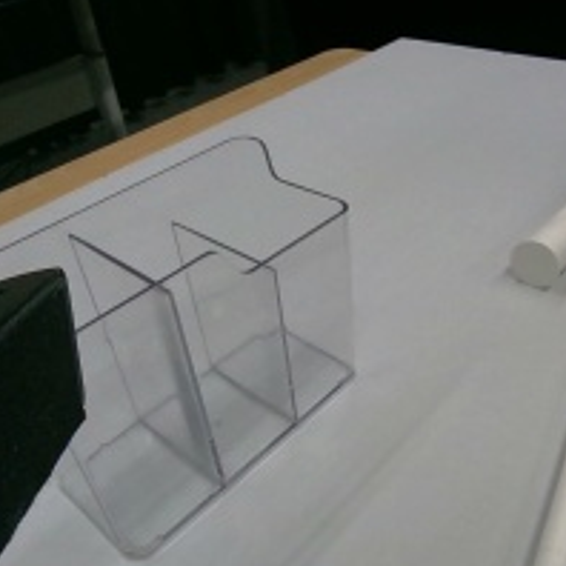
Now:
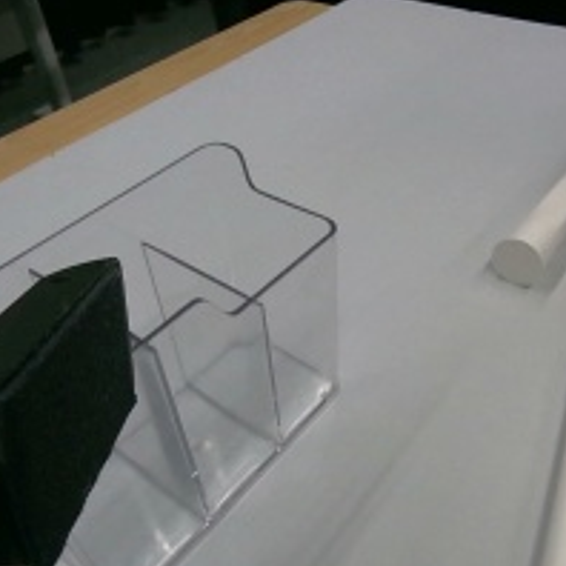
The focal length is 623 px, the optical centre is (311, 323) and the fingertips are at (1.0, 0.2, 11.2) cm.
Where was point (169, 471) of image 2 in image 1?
[189, 441]
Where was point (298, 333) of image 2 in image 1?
[321, 327]
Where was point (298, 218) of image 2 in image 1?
[313, 200]
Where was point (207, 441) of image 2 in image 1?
[226, 417]
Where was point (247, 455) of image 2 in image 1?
[263, 431]
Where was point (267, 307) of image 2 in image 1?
[279, 277]
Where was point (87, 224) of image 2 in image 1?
[121, 199]
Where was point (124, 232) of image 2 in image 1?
[156, 212]
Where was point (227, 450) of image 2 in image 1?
[244, 425]
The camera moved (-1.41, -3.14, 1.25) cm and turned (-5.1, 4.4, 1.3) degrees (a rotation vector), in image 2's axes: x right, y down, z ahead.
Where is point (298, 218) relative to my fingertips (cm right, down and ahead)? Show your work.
In image 1: (313, 200)
Lens distortion: small
Corrected for the turn = (313, 200) rotated by (5.1, -4.4, -1.3) degrees = (261, 141)
Parallax in y = 141 − 218 = -77 px
Pixels from centre = 141 − 323 = -182 px
Depth = (focal length × move down − pixels from centre × move ahead) ÷ parallax = (623 × (-3.14) − (-182) × 1.25) ÷ (-77) = (-1956.22 − (-227.5)) ÷ (-77) = -1728.72 ÷ (-77) = 22.5 cm
Right of the camera = (x − centre x) × depth ÷ focal length = (298 − 311) × 22.5 ÷ 623 = -0.5 cm
Down from the camera = (y − centre y) × depth ÷ focal length = (218 − 323) × 22.5 ÷ 623 = -3.8 cm
Offset = (right, down, depth) − fingertips = (-0.5, -3.8, 22.5) − (1.0, 0.2, 11.2) = (-1.5, -4.0, 11.3) cm
Is that point where the fingertips would close? no
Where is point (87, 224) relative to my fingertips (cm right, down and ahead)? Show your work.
In image 1: (121, 199)
Lens distortion: small
Corrected for the turn = (121, 199) rotated by (5.1, -4.4, -1.3) degrees = (59, 141)
Parallax in y = 141 − 224 = -83 px
Pixels from centre = 141 − 323 = -182 px
Depth = (focal length × move down − pixels from centre × move ahead) ÷ parallax = (623 × (-3.14) − (-182) × 1.25) ÷ (-83) = (-1956.22 − (-227.5)) ÷ (-83) = -1728.72 ÷ (-83) = 20.8 cm
Right of the camera = (x − centre x) × depth ÷ focal length = (87 − 311) × 20.8 ÷ 623 = -7.5 cm
Down from the camera = (y − centre y) × depth ÷ focal length = (224 − 323) × 20.8 ÷ 623 = -3.3 cm
Offset = (right, down, depth) − fingertips = (-7.5, -3.3, 20.8) − (1.0, 0.2, 11.2) = (-8.5, -3.5, 9.6) cm
Is that point where the fingertips would close? no
